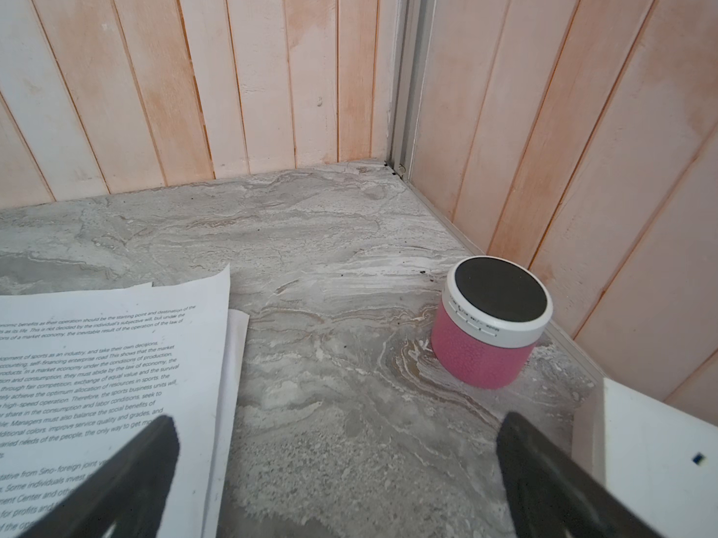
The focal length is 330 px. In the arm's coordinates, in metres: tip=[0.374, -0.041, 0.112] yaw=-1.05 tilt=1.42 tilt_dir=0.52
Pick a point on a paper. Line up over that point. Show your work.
Paper: at (51, 374)
Going straight down, the gripper lands: below the picture
Error right in the picture: about -0.190 m
Error up in the picture: about 0.088 m
Picture right, in the arm's axes = (cos(yaw), sin(yaw)) = (cos(-1.05), sin(-1.05)) = (0.498, -0.867)
Picture up, in the arm's axes = (-sin(yaw), cos(yaw)) = (0.867, 0.498)
Move = error right * picture right + error up * picture up = -0.190 * (0.498, -0.867) + 0.088 * (0.867, 0.498) = (-0.018, 0.209) m
New position = tip + move = (0.374, -0.041) + (-0.018, 0.209) = (0.356, 0.168) m
Distance to move = sqrt((-0.018)^2 + 0.209^2) = 0.210 m
Lined up already (within 0.02 m)? 0.210 >= 0.02, so no
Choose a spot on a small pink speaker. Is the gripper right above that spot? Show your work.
Small pink speaker: at (494, 309)
Going straight down, the gripper lands: below the picture
Error right in the picture: about 0.094 m
Error up in the picture: about 0.086 m
Picture right, in the arm's axes = (cos(yaw), sin(yaw)) = (cos(-1.05), sin(-1.05)) = (0.498, -0.867)
Picture up, in the arm's axes = (-sin(yaw), cos(yaw)) = (0.867, 0.498)
Move = error right * picture right + error up * picture up = 0.094 * (0.498, -0.867) + 0.086 * (0.867, 0.498) = (0.121, -0.039) m
New position = tip + move = (0.374, -0.041) + (0.121, -0.039) = (0.495, -0.080) m
Distance to move = sqrt(0.121^2 + (-0.039)^2) = 0.127 m
Lined up (within 0.02 m)? 0.127 >= 0.02, so no
